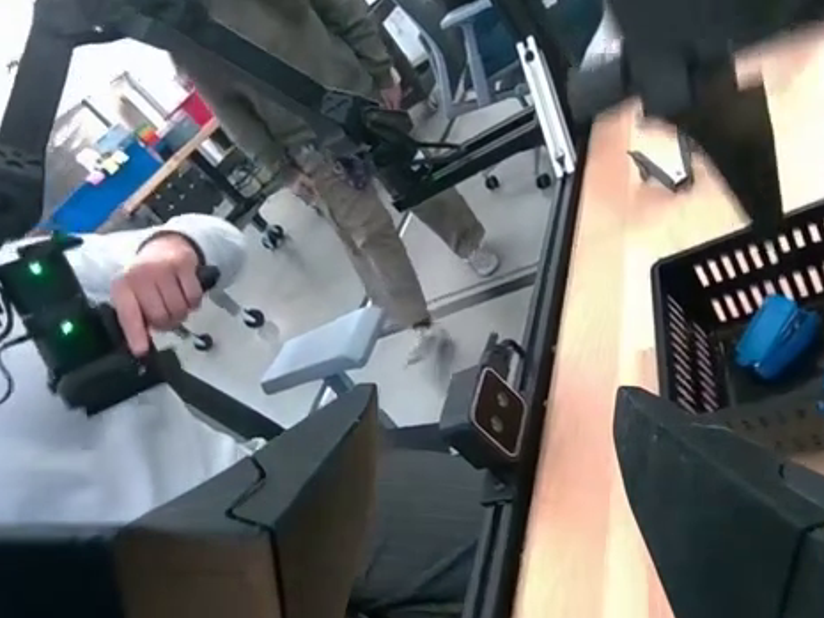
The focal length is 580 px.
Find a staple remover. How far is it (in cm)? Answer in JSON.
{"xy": [778, 335], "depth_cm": 27.7}
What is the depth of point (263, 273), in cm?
394.3
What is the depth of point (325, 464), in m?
0.07
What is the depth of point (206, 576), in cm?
4.5
